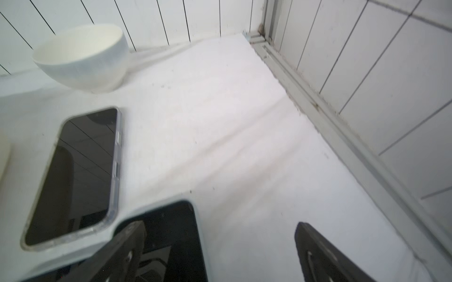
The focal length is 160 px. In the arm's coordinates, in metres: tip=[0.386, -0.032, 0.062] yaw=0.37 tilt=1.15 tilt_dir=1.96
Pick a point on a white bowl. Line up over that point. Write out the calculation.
White bowl: pixel (91, 69)
Spot straight below the gripper: (223, 245)
Gap right in the picture ≈ -0.177 m
Gap up in the picture ≈ 0.182 m
Picture right, in the arm's axes = (cos(yaw), sin(yaw)) = (cos(0.37), sin(0.37)) = (0.932, 0.362)
Picture up, in the arm's axes = (-sin(yaw), cos(yaw)) = (-0.362, 0.932)
Move = gap right · picture right + gap up · picture up = -0.177 · (0.932, 0.362) + 0.182 · (-0.362, 0.932) = (-0.231, 0.106) m
New position = tip + move = (0.386, -0.032) + (-0.231, 0.106) = (0.155, 0.074) m
Distance to move = √((-0.231)² + 0.106²) = 0.254 m
Lined up to begin with (within 0.02 m)? 0.254 ≥ 0.02, so no
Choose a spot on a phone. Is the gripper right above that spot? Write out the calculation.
Phone: pixel (76, 206)
Spot straight below the gripper: (223, 245)
Gap right in the picture ≈ -0.141 m
Gap up in the picture ≈ 0.029 m
Picture right, in the arm's axes = (cos(yaw), sin(yaw)) = (cos(0.37), sin(0.37)) = (0.932, 0.362)
Picture up, in the arm's axes = (-sin(yaw), cos(yaw)) = (-0.362, 0.932)
Move = gap right · picture right + gap up · picture up = -0.141 · (0.932, 0.362) + 0.029 · (-0.362, 0.932) = (-0.142, -0.024) m
New position = tip + move = (0.386, -0.032) + (-0.142, -0.024) = (0.244, -0.056) m
Distance to move = √((-0.142)² + (-0.024)²) = 0.144 m
Lined up (within 0.02 m)? 0.144 ≥ 0.02, so no
